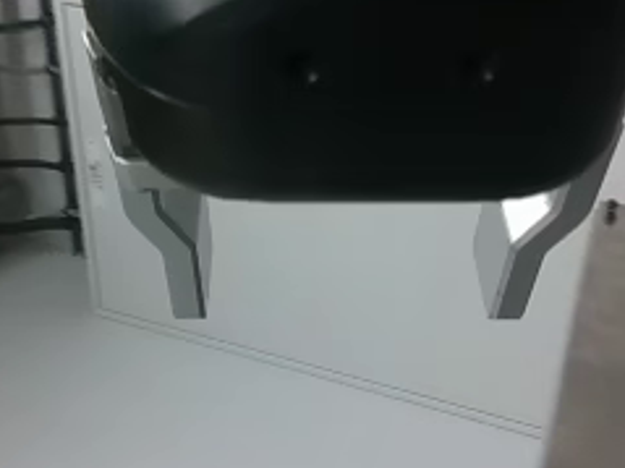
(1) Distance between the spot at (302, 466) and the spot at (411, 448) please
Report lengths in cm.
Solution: Close to 21.1 cm.
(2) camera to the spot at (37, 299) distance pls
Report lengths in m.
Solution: Somewhere near 1.861 m.
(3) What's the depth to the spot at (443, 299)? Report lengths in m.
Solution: Estimated at 1.445 m.
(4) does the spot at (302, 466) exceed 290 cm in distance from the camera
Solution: No
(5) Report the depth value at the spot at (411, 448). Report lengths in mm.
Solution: I'd say 1453 mm.
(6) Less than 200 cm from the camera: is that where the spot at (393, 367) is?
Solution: Yes
